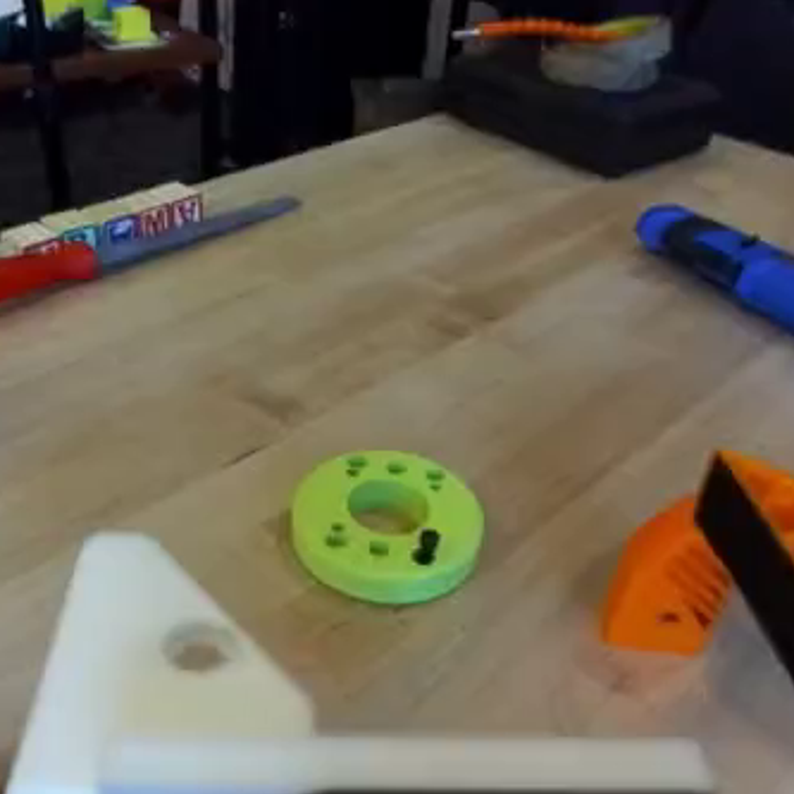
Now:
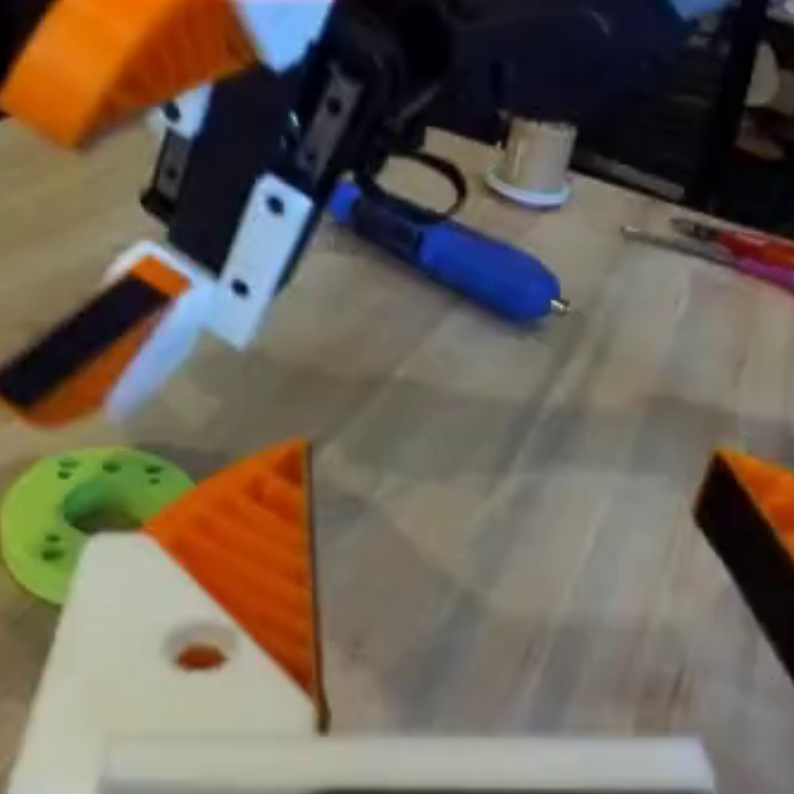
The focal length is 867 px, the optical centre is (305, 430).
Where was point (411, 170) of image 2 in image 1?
[733, 197]
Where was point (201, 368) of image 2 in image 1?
[487, 384]
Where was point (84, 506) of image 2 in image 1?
[366, 502]
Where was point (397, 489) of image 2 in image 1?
hidden
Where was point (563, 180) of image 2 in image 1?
out of view
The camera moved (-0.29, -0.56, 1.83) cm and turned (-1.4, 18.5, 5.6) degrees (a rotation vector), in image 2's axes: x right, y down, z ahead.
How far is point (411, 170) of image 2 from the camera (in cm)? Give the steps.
In image 1: (733, 197)
Lens distortion: small
With the camera's turn undone = (733, 197) rotated by (1.4, -18.5, -5.6) degrees = (403, 172)
Parallax in x = 403 − 411 = -8 px, too small to triangulate
Depth by eye ≈ 84.8 cm
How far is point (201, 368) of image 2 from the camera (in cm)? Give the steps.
In image 1: (487, 384)
Lens distortion: small
With the camera's turn undone = (487, 384) rotated by (1.4, -18.5, -5.6) degrees = (198, 360)
Parallax in y = 360 − 368 = -8 px, too small to triangulate
Depth by eye ≈ 51.0 cm
